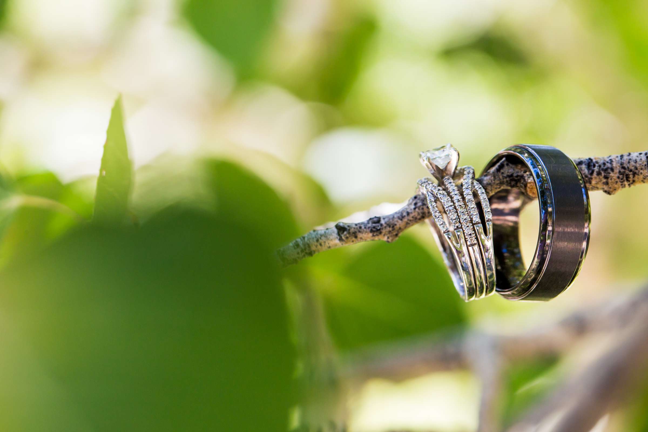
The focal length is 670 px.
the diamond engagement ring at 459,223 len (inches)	1
